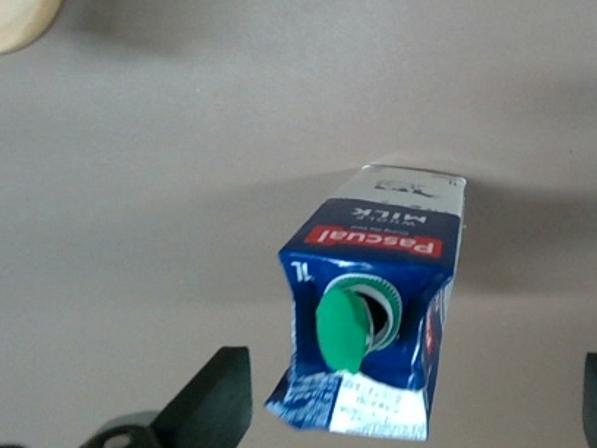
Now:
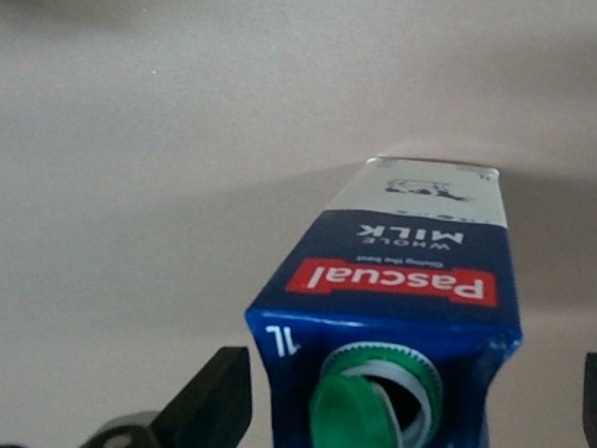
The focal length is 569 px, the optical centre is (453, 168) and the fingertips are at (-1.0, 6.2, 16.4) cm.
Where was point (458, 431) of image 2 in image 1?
[411, 332]
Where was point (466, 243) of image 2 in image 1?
[427, 223]
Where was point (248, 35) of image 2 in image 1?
[273, 65]
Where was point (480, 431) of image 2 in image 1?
[424, 333]
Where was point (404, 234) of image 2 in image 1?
[385, 215]
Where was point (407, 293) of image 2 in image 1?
[382, 247]
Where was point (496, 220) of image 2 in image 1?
[453, 211]
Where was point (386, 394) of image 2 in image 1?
[366, 303]
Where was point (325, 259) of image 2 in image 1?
[330, 226]
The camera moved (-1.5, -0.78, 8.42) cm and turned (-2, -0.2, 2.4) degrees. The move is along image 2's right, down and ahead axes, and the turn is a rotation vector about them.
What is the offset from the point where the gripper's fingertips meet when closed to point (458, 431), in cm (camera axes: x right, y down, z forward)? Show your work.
In image 1: (411, 332)
Lens distortion: small
With the camera's turn undone = (411, 332) rotated by (2, 0.2, -2.4) degrees = (420, 312)
Disparity in y = 312 − 431 = -119 px
Pixels from centre = 312 − 168 = 144 px
Depth = (focal length × move down − pixels from centre × move ahead) ÷ disparity = (569 × (-0.78) − 144 × 8.42) ÷ (-119) = (-443.82 − 1212.48) ÷ (-119) = -1656.3 ÷ (-119) = 13.9 cm
Right of the camera = (x − centre x) × depth ÷ focal length = (458 − 453) × 13.9 ÷ 569 = 0.1 cm
Down from the camera = (y − centre y) × depth ÷ focal length = (431 − 168) × 13.9 ÷ 569 = 6.4 cm
From the fingertips = (right, down, depth) − fingertips = (0.1, 6.4, 13.9) − (-1.0, 6.2, 16.4) = (1.1, 0.2, -2.5) cm
Between the fingers? maybe
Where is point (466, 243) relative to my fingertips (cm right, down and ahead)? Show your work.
In image 1: (427, 223)
Lens distortion: small
With the camera's turn undone = (427, 223) rotated by (2, 0.2, -2.4) degrees = (431, 204)
Disparity in y = 204 − 243 = -39 px
Pixels from centre = 204 − 168 = 36 px
Depth = (focal length × move down − pixels from centre × move ahead) ÷ disparity = (569 × (-0.78) − 36 × 8.42) ÷ (-39) = (-443.82 − 303.12) ÷ (-39) = -746.94 ÷ (-39) = 19.2 cm
Right of the camera = (x − centre x) × depth ÷ focal length = (466 − 453) × 19.2 ÷ 569 = 0.4 cm
Down from the camera = (y − centre y) × depth ÷ focal length = (243 − 168) × 19.2 ÷ 569 = 2.5 cm
From the fingertips = (right, down, depth) − fingertips = (0.4, 2.5, 19.2) − (-1.0, 6.2, 16.4) = (1.4, -3.7, 2.8) cm
Between the fingers? no
